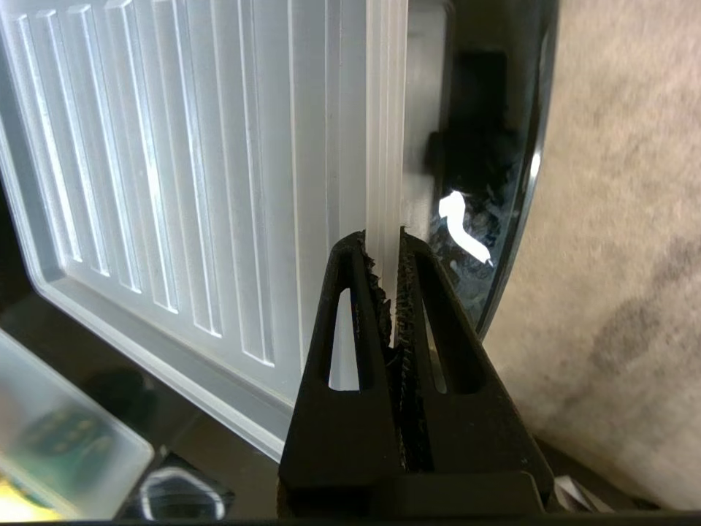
- Tell me how far it is between the ribbed lid at pixel (173,175) and the spot at (171,246). (Unit: centimeters) Reply in plain English.
- The ribbed lid at pixel (173,175) and the spot at (171,246) are 3.4 cm apart.
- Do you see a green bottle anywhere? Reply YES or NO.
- NO
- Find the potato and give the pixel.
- I don't see a potato.
- Are the camera and the spot at (682,74) more than 40 cm apart? Reply YES or NO.
- YES
